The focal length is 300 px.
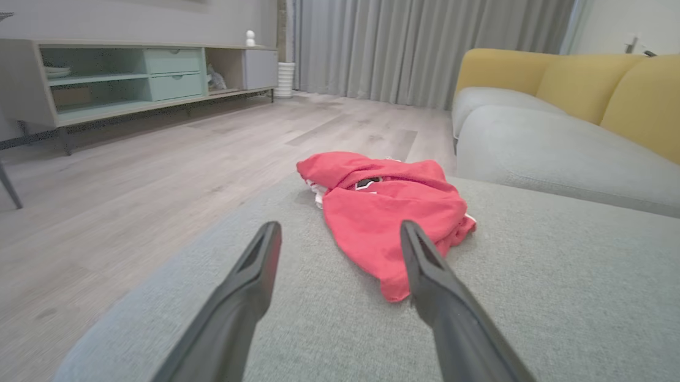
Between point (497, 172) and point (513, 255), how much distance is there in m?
0.478

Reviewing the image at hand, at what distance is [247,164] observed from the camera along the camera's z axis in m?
1.471

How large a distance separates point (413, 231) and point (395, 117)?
9.570 ft

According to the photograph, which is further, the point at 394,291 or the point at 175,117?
the point at 175,117

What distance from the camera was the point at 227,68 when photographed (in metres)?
2.526

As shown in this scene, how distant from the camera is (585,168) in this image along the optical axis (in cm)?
65.5

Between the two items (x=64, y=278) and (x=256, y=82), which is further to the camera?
(x=256, y=82)

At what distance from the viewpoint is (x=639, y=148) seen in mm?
908

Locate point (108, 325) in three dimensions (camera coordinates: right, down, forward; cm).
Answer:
(-17.8, 10.3, 21.7)

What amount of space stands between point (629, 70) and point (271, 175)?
5.558ft

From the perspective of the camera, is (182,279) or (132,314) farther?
(182,279)

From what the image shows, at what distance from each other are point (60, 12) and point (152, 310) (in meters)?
2.107

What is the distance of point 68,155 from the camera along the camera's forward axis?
140.9 cm

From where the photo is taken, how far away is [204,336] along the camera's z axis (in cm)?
6.1

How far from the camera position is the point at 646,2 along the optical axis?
174.2cm

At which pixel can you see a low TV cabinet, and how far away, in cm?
(130,76), 165.6 cm

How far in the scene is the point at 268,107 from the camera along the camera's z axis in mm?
2805

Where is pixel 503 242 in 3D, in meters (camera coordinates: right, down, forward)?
(0.165, 0.051, 0.296)
